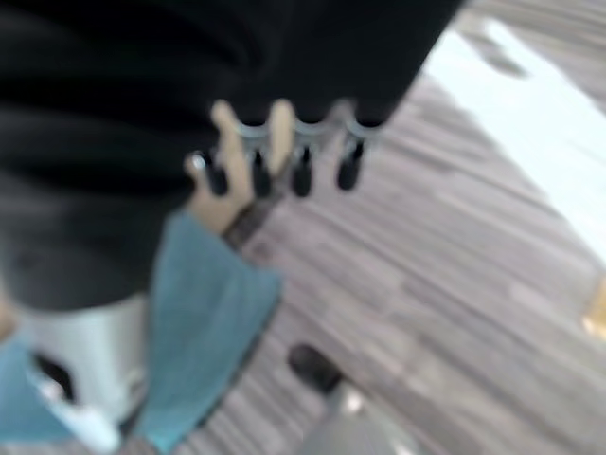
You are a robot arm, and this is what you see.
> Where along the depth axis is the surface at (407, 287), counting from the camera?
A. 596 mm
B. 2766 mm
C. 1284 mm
A
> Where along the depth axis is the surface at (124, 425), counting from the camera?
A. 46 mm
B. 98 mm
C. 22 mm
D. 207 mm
D
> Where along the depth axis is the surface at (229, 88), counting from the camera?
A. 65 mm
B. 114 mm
A
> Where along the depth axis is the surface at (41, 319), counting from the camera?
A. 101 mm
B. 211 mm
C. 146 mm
A
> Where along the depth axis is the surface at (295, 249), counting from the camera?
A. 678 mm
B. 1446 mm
A
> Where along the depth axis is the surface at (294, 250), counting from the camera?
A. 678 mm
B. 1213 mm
A
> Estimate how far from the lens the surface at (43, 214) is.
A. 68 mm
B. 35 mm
A
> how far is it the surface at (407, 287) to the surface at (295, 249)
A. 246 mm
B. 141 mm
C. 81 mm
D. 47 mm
A
